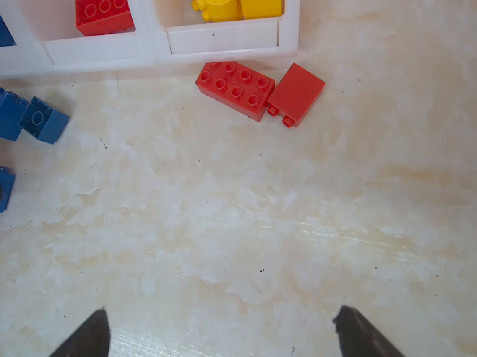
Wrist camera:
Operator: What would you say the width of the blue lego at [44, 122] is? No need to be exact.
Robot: 40 mm.
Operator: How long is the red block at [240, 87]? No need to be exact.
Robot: 64 mm.
